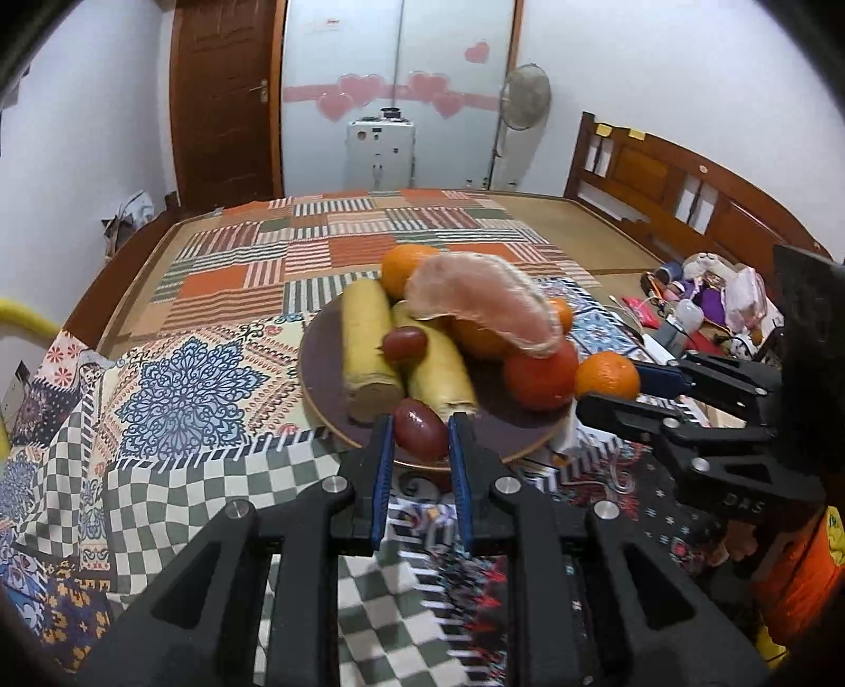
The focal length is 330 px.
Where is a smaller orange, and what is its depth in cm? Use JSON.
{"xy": [567, 311], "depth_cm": 22.9}
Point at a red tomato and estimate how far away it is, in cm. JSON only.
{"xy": [538, 382], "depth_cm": 17.3}
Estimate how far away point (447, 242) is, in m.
0.863
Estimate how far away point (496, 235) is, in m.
0.945
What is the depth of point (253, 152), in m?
1.949
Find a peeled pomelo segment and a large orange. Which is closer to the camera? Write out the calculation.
Peeled pomelo segment: at (482, 289), depth: about 18.3 cm
Large orange: at (400, 261), depth: about 23.9 cm
Depths: 18.3 < 23.9
Answer: peeled pomelo segment
